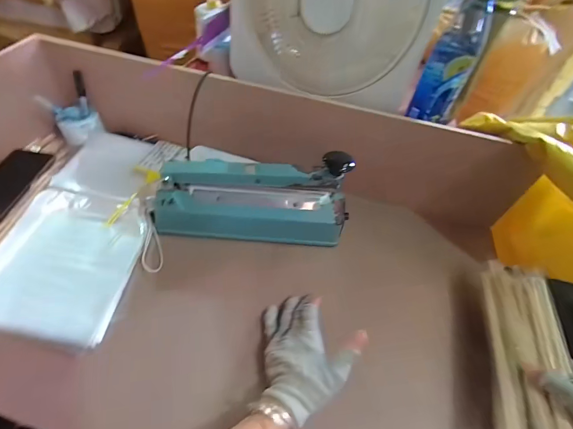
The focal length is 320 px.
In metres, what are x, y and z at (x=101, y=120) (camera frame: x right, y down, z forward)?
(-0.379, -0.193, 0.631)

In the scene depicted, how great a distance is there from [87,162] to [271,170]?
37.3cm

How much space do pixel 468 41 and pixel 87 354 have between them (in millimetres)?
660

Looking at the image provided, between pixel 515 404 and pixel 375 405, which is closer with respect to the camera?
pixel 515 404

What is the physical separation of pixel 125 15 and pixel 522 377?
1.43m

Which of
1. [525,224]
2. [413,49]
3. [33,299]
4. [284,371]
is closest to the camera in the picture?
[284,371]

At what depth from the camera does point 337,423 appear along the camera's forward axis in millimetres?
544

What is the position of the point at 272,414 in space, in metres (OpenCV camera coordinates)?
(-0.015, 0.208, 0.334)

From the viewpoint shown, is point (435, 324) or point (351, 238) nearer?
point (435, 324)

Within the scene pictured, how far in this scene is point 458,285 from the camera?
0.52m

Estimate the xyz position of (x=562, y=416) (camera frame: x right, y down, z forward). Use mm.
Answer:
(301, 222, 372)

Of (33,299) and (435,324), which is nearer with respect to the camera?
(33,299)

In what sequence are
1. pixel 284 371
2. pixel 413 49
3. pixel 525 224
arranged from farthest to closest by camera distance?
pixel 525 224
pixel 413 49
pixel 284 371

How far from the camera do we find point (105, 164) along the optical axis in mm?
589

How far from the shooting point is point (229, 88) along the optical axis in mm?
663

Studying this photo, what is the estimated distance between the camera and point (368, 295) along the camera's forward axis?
1.896ft

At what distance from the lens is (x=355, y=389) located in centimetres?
55.0

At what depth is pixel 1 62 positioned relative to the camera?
1.666 feet

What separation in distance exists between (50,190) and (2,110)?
0.19 meters

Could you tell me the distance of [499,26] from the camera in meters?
0.49

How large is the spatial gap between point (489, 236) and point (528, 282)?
0.17 meters

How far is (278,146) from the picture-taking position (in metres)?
0.67
